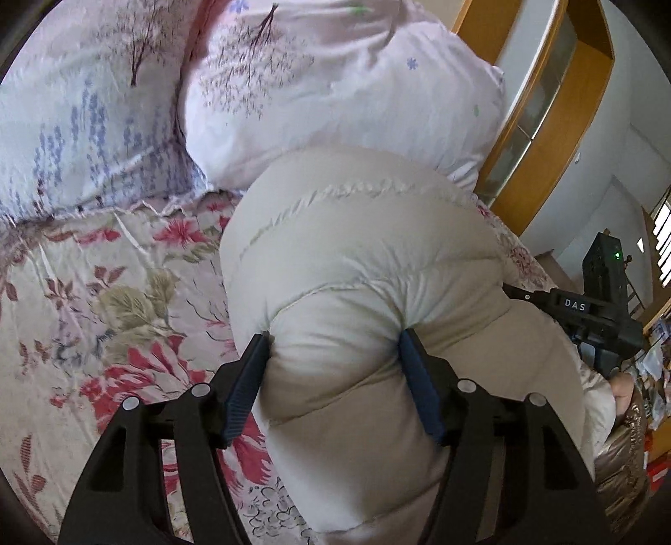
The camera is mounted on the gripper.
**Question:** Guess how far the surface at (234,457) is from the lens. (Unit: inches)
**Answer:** 4.4in.

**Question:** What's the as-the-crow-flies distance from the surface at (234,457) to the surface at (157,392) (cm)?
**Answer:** 6.1cm.

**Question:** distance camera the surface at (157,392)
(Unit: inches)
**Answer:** 4.7in.

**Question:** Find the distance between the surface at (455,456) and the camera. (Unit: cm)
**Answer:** 4.7cm.

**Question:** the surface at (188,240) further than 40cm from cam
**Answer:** No.

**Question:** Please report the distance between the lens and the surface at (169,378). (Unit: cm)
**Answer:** 12.8cm.

